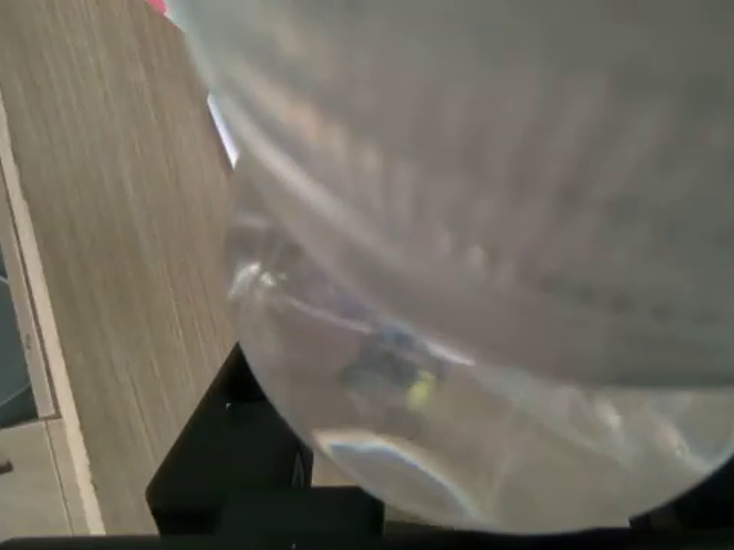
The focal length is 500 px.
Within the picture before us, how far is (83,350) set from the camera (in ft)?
0.98

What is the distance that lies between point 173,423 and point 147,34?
281 mm

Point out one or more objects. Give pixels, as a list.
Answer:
- bottle [528,229]

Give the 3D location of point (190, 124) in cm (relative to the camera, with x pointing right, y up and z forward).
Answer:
(-13.2, 11.4, 38.3)

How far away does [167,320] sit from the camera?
33.7cm

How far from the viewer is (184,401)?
33.1 cm

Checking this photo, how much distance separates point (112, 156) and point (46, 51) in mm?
75

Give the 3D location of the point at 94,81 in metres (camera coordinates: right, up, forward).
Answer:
(-0.181, 0.129, 0.343)

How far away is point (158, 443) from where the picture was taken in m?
0.32

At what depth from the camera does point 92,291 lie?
1.022 ft

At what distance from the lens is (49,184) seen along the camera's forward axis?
0.31m

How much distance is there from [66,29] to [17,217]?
5.37 inches

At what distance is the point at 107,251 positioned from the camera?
323 millimetres

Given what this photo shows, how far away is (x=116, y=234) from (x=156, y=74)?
13.0cm

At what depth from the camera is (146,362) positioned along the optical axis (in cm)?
32.1
